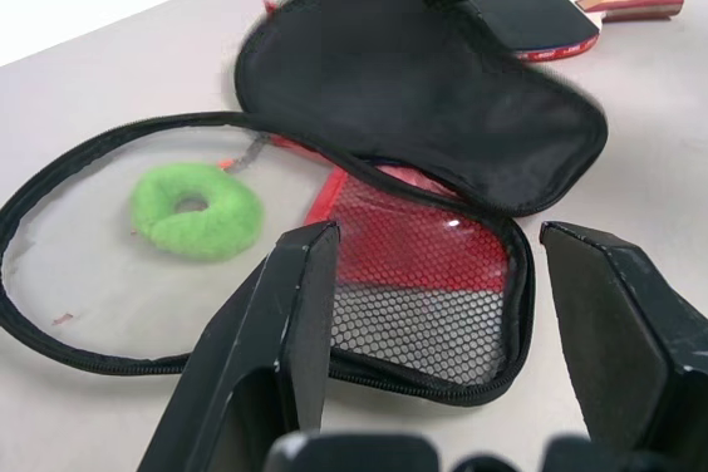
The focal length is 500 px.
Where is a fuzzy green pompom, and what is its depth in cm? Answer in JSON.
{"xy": [216, 231], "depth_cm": 25.3}
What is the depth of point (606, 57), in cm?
41.1
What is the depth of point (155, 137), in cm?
31.6
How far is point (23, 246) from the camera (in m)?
0.254
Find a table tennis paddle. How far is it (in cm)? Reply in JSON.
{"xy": [542, 23], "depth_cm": 44.1}
